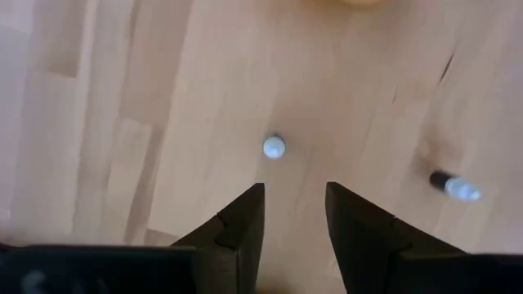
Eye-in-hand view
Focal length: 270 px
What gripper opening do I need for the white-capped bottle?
2.1 cm wide.
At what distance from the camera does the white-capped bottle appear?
Around 24.2 cm.
